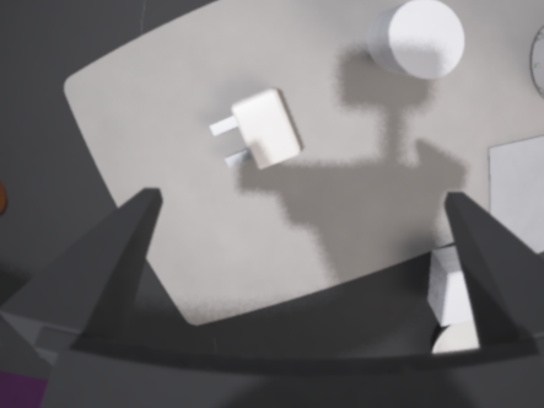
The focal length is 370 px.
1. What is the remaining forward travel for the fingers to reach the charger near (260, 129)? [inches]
4.0
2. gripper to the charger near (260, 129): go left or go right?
left
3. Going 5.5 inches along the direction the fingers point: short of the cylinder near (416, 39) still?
no
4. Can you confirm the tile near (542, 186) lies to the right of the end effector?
yes
